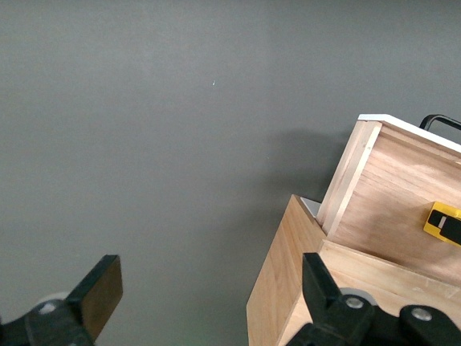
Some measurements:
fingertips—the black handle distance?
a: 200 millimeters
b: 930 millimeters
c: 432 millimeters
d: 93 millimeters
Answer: c
